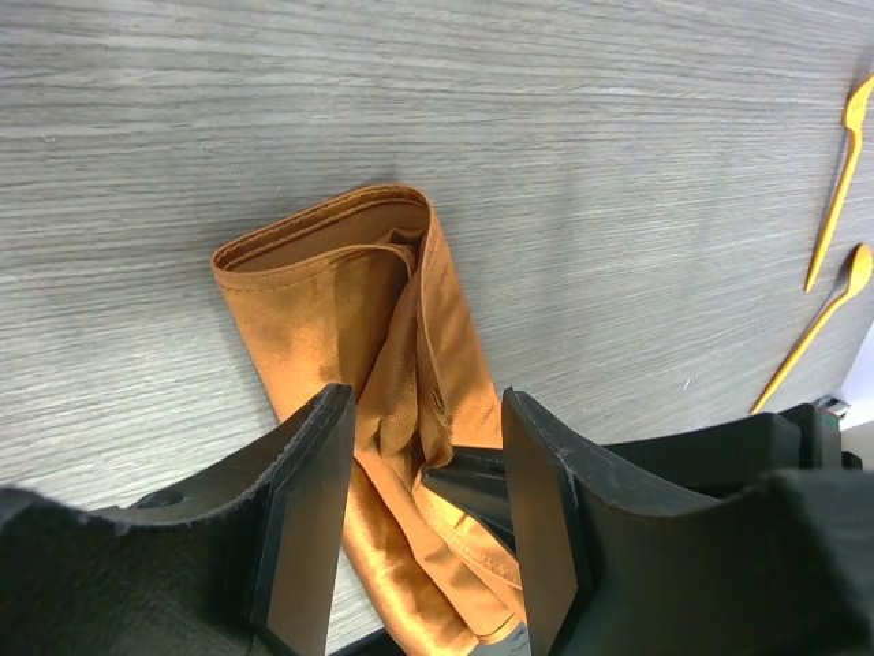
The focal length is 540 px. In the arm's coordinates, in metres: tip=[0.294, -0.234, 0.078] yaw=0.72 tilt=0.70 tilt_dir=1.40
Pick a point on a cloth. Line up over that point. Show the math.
Cloth: at (344, 293)
Going straight down, the gripper lands at: (355, 337)
Gap right in the picture ~ -0.003 m
Gap up in the picture ~ 0.018 m
Picture right, in the arm's axes = (cos(yaw), sin(yaw)) = (cos(0.72), sin(0.72)) = (0.752, 0.659)
Picture up, in the arm's axes = (-sin(yaw), cos(yaw)) = (-0.659, 0.752)
Move = gap right * picture right + gap up * picture up = -0.003 * (0.752, 0.659) + 0.018 * (-0.659, 0.752) = (-0.014, 0.012) m
Goal = tip + move = (0.294, -0.234) + (-0.014, 0.012) = (0.280, -0.222) m
Distance to move = sqrt((-0.014)**2 + 0.012**2) = 0.018 m
Lined up before moving (within 0.02 m)? 0.018 < 0.02, so yes
